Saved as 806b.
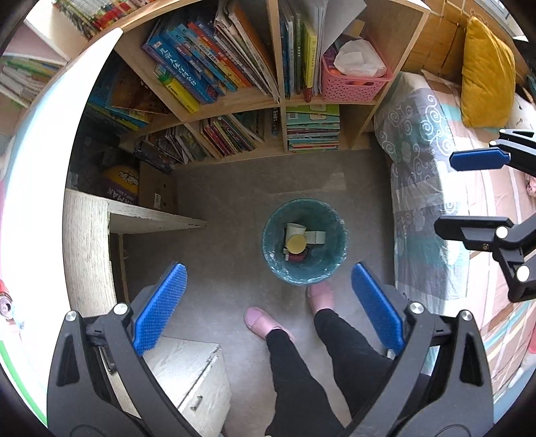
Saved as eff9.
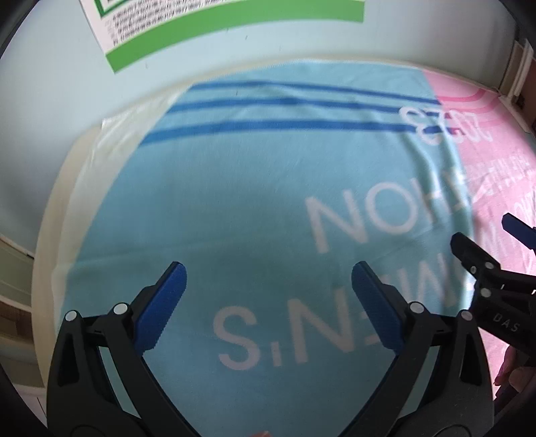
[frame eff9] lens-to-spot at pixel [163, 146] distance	21.6 cm
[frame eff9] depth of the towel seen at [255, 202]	16.6 cm
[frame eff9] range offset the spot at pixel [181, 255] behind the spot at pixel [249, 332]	3.1 cm
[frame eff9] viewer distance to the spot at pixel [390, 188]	15.7 cm
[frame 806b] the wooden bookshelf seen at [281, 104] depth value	51.6 cm
